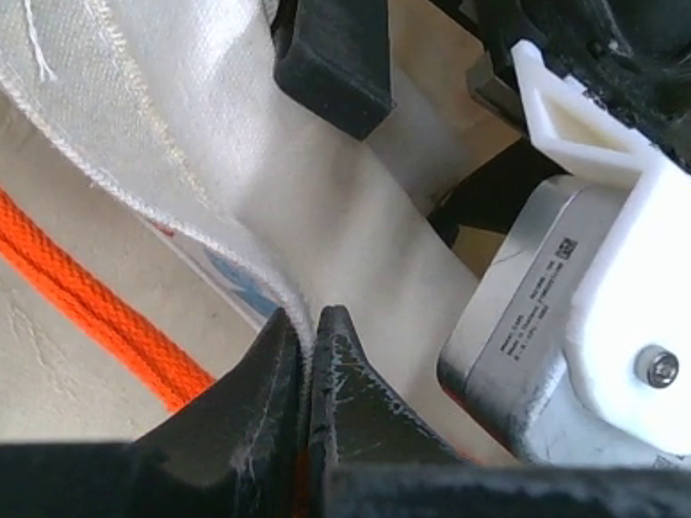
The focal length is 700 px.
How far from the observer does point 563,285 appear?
0.349ft

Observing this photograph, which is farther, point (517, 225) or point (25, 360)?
point (25, 360)

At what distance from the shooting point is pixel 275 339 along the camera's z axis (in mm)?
121

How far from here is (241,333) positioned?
11.12 inches

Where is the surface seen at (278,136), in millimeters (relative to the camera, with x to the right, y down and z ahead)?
(-14, -26, 144)

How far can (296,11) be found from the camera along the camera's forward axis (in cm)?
13.1

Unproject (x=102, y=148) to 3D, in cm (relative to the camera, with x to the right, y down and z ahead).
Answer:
(-4.1, -1.9, 11.5)

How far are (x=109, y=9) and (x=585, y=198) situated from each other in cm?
8.5

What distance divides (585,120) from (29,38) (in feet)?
0.301

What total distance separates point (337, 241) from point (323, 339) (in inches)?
1.64

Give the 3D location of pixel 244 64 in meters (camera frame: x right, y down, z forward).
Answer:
(-0.020, -0.039, 0.137)

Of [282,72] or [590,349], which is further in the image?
[282,72]

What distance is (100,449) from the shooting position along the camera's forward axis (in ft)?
0.113

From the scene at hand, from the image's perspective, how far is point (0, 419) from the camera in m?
0.251

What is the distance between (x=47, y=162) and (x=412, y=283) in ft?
0.531

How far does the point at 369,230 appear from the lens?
0.168m

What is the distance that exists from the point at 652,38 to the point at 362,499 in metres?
0.136

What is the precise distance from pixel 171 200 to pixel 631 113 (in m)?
0.094

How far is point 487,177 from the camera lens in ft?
0.858

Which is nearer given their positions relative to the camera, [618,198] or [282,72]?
[618,198]

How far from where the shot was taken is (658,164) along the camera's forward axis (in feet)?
0.315

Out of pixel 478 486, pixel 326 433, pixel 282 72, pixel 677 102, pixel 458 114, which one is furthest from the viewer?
pixel 458 114

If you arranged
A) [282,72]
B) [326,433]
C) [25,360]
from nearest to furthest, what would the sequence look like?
[326,433] → [282,72] → [25,360]
